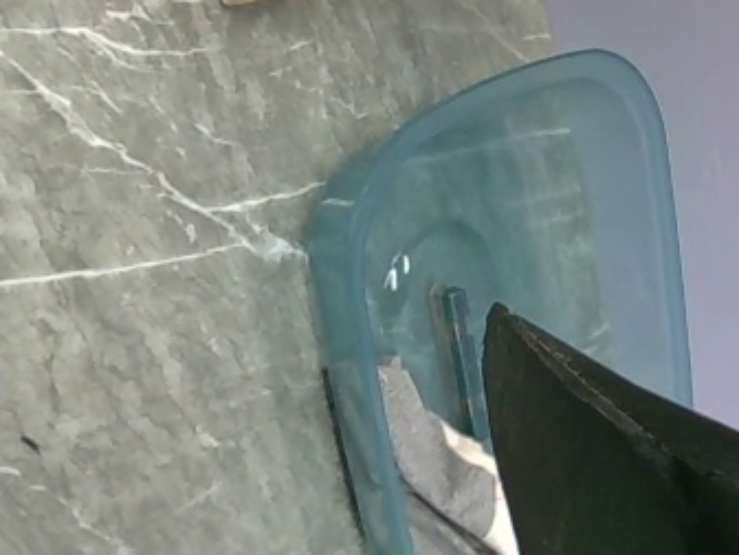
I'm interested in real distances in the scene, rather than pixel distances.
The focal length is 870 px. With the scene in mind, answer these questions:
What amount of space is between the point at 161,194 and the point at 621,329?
0.384m

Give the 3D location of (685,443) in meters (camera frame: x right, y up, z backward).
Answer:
(0.032, -0.017, -0.093)

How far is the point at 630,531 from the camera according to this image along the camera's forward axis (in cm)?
9.4

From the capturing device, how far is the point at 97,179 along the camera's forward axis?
1.226ft

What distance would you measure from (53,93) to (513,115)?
323 millimetres

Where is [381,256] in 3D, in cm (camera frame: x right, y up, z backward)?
(0.6, 1.3, -50.5)

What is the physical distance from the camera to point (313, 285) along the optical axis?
455mm

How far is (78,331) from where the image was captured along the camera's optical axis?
14.82 inches

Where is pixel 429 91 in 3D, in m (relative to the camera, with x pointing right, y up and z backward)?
(0.035, 0.112, -0.523)

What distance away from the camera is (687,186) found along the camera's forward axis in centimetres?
60.2

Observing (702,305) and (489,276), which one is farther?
(702,305)

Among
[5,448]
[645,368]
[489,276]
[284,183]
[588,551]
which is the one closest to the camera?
[588,551]

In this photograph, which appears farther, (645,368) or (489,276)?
(645,368)

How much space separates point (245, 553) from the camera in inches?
18.18

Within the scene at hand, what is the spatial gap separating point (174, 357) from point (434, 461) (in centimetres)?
15.6

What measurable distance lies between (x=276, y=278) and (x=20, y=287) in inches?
5.52

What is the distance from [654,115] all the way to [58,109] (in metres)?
0.338

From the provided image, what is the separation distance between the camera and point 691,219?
2.007ft

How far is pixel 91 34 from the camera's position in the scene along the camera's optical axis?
0.363m

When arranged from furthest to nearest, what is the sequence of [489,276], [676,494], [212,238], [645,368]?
1. [645,368]
2. [489,276]
3. [212,238]
4. [676,494]

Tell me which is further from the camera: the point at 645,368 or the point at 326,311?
the point at 645,368

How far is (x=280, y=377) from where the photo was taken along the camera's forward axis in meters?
0.464

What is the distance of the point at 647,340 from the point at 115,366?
372 mm
